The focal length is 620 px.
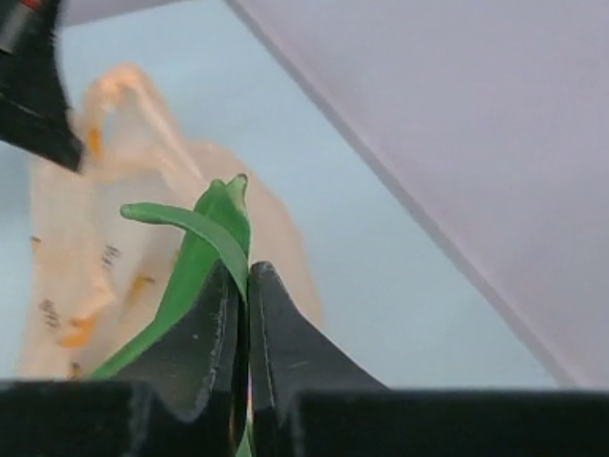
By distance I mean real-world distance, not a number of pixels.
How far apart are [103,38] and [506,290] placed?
59.0cm

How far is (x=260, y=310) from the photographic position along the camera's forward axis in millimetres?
107

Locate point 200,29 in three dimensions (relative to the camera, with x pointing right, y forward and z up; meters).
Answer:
(-0.147, 0.839, 0.280)

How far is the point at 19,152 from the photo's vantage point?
2.111ft

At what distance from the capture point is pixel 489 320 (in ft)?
2.351

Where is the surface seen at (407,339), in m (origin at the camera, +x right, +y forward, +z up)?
(0.107, 0.669, -0.116)

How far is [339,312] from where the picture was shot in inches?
26.01

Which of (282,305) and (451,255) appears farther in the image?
(451,255)

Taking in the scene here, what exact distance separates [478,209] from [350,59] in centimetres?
24.4

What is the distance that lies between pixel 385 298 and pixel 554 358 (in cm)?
20.4

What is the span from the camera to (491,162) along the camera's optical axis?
27.04 inches

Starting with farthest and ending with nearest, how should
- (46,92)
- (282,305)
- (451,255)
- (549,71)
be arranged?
(451,255), (549,71), (46,92), (282,305)

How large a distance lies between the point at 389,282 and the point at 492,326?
126 mm

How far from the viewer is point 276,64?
846 millimetres

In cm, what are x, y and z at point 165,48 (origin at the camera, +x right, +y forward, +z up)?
(-18.6, 79.7, 24.1)

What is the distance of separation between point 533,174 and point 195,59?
443 millimetres

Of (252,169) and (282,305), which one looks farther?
(252,169)

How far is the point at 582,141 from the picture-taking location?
0.604m

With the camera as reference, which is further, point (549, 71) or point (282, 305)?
point (549, 71)

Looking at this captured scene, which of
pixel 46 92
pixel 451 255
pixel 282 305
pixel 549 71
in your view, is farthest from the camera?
pixel 451 255

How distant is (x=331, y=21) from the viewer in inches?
30.63

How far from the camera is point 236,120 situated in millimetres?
765

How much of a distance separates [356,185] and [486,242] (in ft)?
0.542
